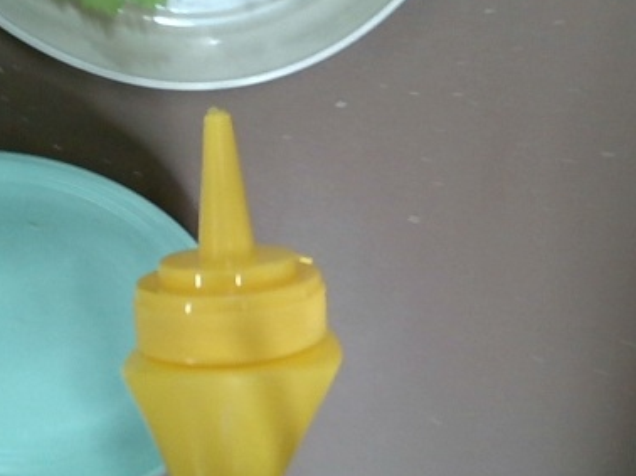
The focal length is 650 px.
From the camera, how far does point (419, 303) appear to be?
349 mm

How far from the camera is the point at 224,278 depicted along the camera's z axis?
0.123 metres

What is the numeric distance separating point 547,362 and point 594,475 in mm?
142

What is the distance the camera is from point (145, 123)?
0.862 feet

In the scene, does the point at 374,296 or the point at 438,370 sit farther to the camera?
the point at 438,370

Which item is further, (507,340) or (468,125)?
(507,340)

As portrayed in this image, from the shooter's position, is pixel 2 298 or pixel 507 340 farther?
pixel 507 340

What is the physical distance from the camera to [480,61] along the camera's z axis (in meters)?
0.287

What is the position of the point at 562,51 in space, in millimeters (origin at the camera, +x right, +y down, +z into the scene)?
(107, -81, 294)

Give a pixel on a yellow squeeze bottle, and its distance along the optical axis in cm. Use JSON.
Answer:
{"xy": [224, 379], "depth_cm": 11.7}

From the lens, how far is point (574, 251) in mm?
356

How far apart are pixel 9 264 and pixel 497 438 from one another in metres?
0.316

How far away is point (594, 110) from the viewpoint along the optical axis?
0.314 m

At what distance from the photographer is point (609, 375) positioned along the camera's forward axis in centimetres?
42.0

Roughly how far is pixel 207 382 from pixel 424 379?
0.282m

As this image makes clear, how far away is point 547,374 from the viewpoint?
15.91 inches

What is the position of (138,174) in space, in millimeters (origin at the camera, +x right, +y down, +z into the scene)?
(-75, -27, 273)

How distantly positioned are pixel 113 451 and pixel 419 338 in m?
0.175
